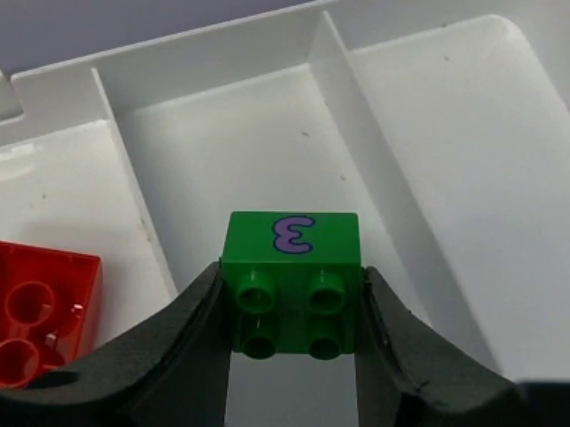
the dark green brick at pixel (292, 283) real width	3.1 cm
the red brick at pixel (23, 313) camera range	15.7 cm
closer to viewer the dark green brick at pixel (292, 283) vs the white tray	the dark green brick
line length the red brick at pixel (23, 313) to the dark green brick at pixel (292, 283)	8.3 cm
